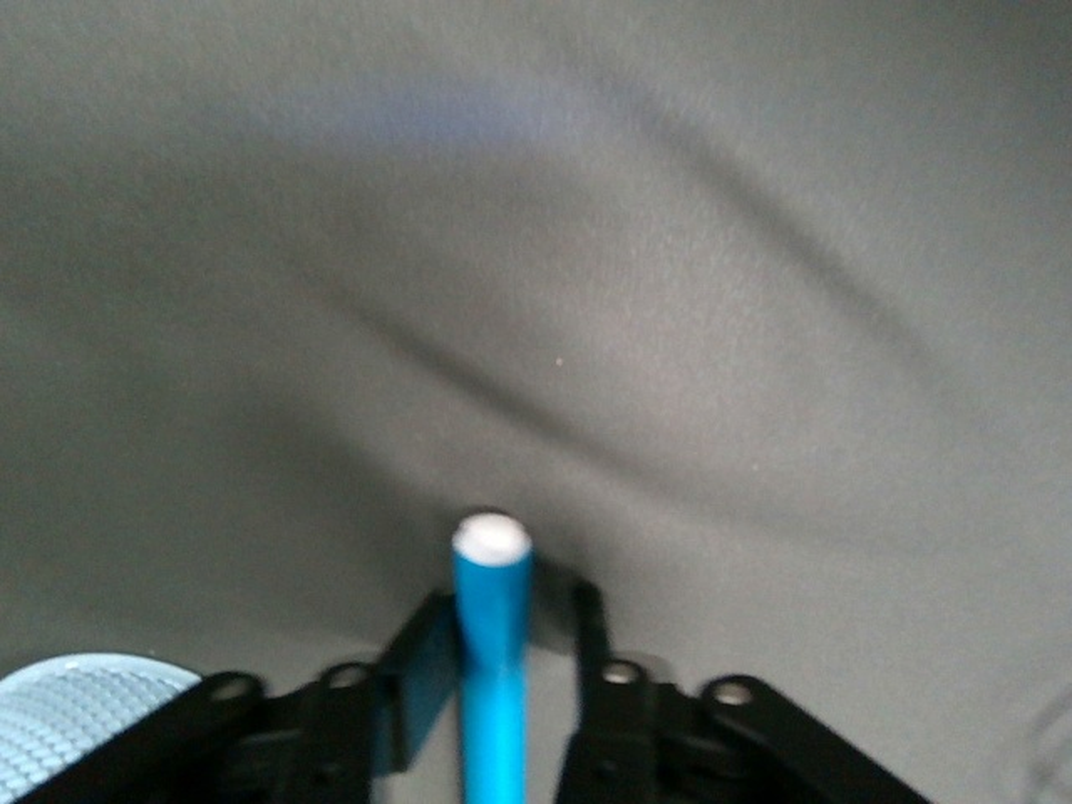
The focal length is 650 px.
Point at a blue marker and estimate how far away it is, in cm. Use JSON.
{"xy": [493, 672], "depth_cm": 14.8}
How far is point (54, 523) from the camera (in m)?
0.145
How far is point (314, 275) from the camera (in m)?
0.132
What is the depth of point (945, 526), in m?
0.160
